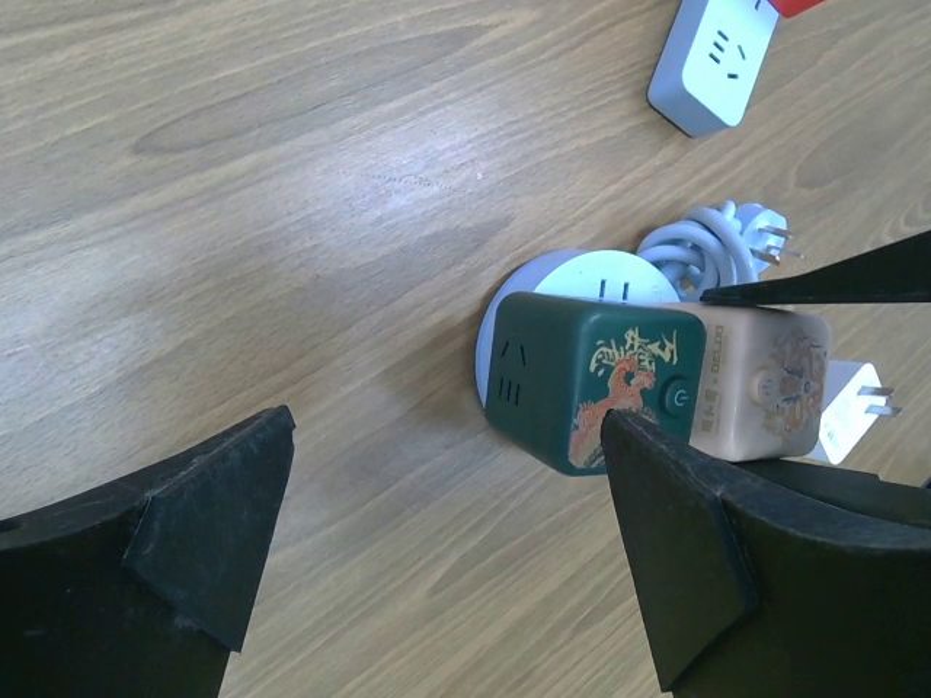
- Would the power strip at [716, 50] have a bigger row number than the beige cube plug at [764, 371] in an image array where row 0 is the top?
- No.
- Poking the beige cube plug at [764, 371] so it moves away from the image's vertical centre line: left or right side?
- Left.
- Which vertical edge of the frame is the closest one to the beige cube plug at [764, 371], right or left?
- Right.
